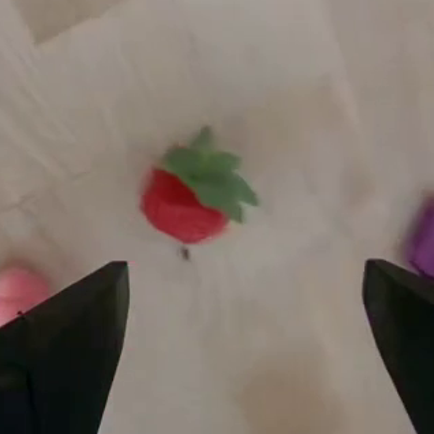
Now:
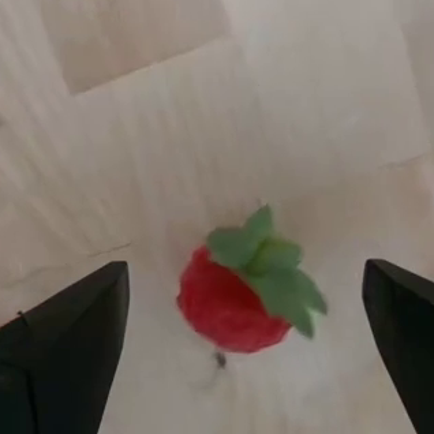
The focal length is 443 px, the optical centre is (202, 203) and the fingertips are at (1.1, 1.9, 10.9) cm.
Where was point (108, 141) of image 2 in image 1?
[71, 82]
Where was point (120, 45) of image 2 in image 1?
out of view
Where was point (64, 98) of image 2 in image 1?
[30, 49]
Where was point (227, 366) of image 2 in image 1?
[190, 257]
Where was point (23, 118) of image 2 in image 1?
out of view
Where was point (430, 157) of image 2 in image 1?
[341, 76]
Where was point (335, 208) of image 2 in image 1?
[264, 123]
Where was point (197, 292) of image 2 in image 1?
[157, 202]
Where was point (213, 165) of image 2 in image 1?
[161, 95]
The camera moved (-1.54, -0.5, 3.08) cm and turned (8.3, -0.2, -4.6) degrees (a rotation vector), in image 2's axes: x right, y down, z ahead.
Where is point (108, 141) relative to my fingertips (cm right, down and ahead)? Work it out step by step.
Same point in image 1: (71, 82)
Lens distortion: small
With the camera's turn undone = (71, 82) rotated by (-8.3, 0.2, 4.6) degrees = (84, 139)
Parallax in x = 84 - 108 = -24 px
Pixels from centre = 84 - 202 = -118 px
Depth = (focal length × move right - pixels from centre × move ahead) / parallax = (443 × (-1.54) - (-118) × 3.08) / (-24) = (-682.22 - (-363.44)) / (-24) = -318.78 / (-24) = 13.3 cm
Right of the camera = (x - centre x) × depth / focal length = (108 - 202) × 13.3 / 443 = -2.8 cm
Down from the camera = (y - centre y) × depth / focal length = (141 - 203) × 13.3 / 443 = -1.9 cm
From the fingertips = (right, down, depth) - fingertips = (-2.8, -1.9, 13.3) - (1.1, 1.9, 10.9) = (-3.9, -3.8, 2.4) cm
If I closed now, would that point be between the fingertips? no
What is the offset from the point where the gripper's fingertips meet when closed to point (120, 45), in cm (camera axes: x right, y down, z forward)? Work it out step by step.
Same point in image 1: out of view, so can't triangulate
Depth ≈ 12.4 cm
Right of the camera = (x - centre x) × depth / focal length = (120 - 202) × 12.4 / 443 = -2.3 cm
Down from the camera = (y - centre y) × depth / focal length = (45 - 203) × 12.4 / 443 = -4.4 cm
From the fingertips = (right, down, depth) - fingertips = (-2.3, -4.4, 12.4) - (1.1, 1.9, 10.9) = (-3.4, -6.3, 1.5) cm
If I closed now, would that point be between the fingertips? no
